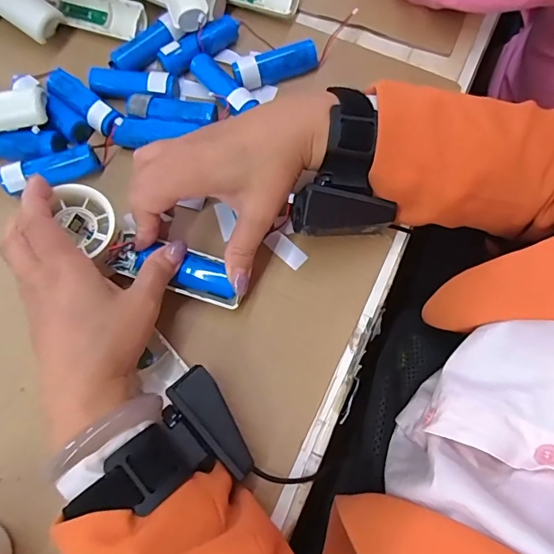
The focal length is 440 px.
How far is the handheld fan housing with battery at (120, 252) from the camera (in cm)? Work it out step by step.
Endpoints: (56, 205), (238, 306)
Physical span ~ 14.8 cm
Span in pixels = sqrt((238 - 56)**2 + (306 - 205)**2) = 208 px
Depth = focal length * physical span / span in pixels = 440 * 14.8 / 208 = 31.3 cm
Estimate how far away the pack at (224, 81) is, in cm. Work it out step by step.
Endpoints: (194, 57), (247, 110)
Physical span ~ 6.4 cm
Span in pixels = sqrt((247 - 194)**2 + (110 - 57)**2) = 75 px
Depth = focal length * physical span / span in pixels = 440 * 6.4 / 75 = 37.5 cm
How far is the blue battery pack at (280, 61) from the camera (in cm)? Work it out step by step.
Endpoints: (234, 77), (318, 54)
Physical span ~ 7.5 cm
Span in pixels = sqrt((318 - 234)**2 + (77 - 54)**2) = 87 px
Depth = focal length * physical span / span in pixels = 440 * 7.5 / 87 = 37.9 cm
